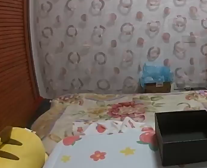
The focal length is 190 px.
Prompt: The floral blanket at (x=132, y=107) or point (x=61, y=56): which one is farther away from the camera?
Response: point (x=61, y=56)

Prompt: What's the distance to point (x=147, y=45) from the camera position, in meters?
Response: 2.13 m

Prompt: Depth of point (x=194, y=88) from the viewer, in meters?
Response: 2.09 m

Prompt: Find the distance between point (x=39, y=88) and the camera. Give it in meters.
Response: 2.41 m

